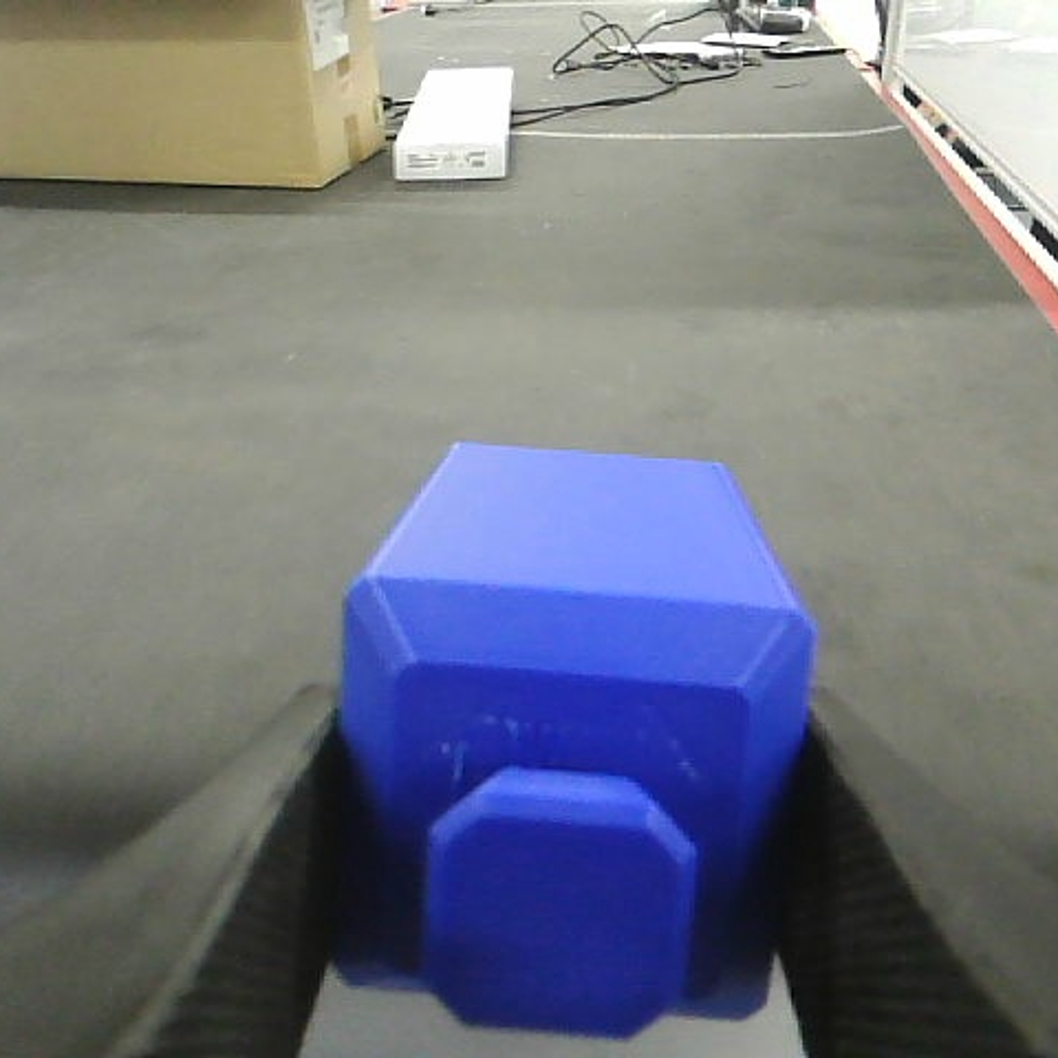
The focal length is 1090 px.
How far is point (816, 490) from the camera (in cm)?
66.3
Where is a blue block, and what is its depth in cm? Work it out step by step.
Position in the image: (567, 611)
Edges: (341, 705), (798, 746)
Apparent size = √((798 − 341)² + (746 − 705)²) = 459 px
Real size ≈ 4.5 cm
Depth = focal length × real size / apparent size = 1090 × 4.5 / 459 = 10.7 cm
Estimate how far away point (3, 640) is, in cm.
55.2
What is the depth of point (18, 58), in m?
1.315
